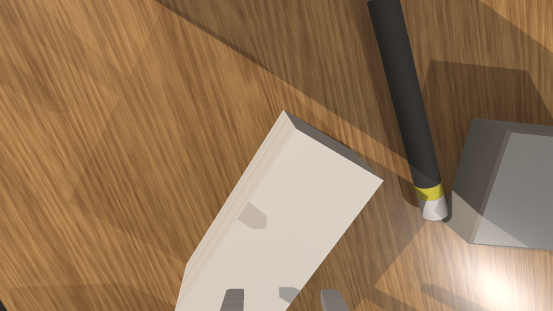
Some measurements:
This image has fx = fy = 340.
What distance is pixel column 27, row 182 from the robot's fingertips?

14.8 centimetres

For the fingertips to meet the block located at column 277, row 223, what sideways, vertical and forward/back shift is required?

left 0.1 centimetres, up 2.2 centimetres and forward 1.8 centimetres

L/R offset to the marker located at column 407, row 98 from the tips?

right 6.2 centimetres

